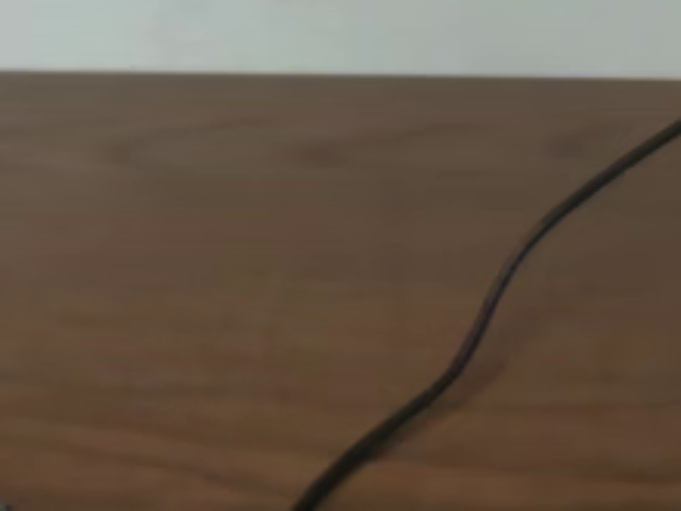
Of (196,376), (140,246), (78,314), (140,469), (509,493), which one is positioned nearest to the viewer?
(509,493)

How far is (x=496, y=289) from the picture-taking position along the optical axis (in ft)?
1.254

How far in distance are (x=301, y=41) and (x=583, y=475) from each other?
38.1 centimetres

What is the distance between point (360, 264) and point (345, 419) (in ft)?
0.331

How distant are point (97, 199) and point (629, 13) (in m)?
0.318

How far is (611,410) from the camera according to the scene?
35.0cm

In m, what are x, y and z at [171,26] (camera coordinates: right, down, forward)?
(-0.100, -0.141, 0.641)

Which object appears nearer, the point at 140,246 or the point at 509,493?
the point at 509,493

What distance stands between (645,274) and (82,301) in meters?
0.240

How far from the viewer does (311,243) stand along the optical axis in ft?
1.540

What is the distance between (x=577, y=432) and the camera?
34.4cm

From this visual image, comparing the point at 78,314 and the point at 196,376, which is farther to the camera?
the point at 78,314

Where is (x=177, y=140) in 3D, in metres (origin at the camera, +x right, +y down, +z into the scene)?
(-0.086, -0.064, 0.578)

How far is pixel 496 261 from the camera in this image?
439 millimetres

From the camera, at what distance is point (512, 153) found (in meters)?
0.524

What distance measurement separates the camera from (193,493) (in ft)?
1.129

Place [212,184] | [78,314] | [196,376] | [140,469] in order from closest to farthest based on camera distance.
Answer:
[140,469] < [196,376] < [78,314] < [212,184]

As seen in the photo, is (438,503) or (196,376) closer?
(438,503)

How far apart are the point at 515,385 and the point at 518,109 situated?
24.2cm

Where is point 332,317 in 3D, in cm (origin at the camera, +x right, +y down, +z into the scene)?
(-0.1, 2.5, 42.0)

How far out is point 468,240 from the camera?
45.7cm

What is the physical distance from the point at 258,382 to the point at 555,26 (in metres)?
0.318

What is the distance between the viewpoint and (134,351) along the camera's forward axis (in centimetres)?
41.6
